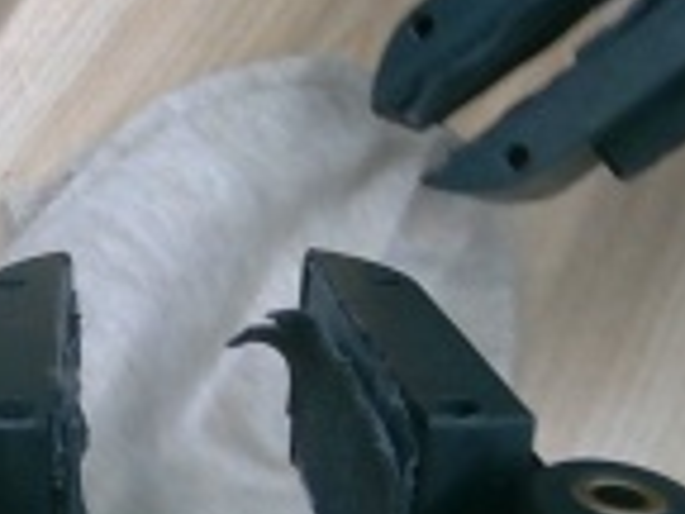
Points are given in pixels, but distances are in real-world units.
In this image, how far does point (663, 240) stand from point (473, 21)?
8.2 centimetres

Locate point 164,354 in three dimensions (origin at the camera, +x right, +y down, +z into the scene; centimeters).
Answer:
(-2.0, 1.1, 11.7)

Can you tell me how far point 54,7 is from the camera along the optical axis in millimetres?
185

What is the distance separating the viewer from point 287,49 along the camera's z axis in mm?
195

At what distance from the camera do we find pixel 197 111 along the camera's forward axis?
0.423 ft

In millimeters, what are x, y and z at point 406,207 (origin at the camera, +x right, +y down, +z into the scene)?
(7, -6, 139)

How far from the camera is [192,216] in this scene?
121 millimetres

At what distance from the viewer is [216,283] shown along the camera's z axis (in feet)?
0.395

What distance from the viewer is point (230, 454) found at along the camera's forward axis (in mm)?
118

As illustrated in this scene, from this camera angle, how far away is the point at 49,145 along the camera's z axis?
0.574ft

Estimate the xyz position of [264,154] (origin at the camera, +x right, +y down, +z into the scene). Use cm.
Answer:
(-1.0, -1.2, 12.8)

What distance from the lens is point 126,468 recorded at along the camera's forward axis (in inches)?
4.45

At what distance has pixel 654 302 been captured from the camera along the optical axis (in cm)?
19.7
